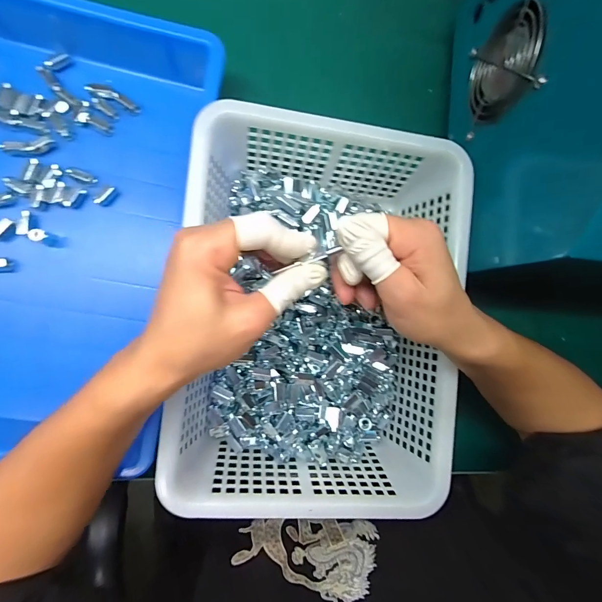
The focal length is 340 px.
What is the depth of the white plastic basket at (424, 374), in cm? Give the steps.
Opposite edges: (307, 113), (307, 517)
Physical size ≈ 36.2 cm
Size in the image = 517 - 113 = 404 px
Depth = focal length · physical size / size in the image = 340 · 36.2 / 404 = 30.5 cm
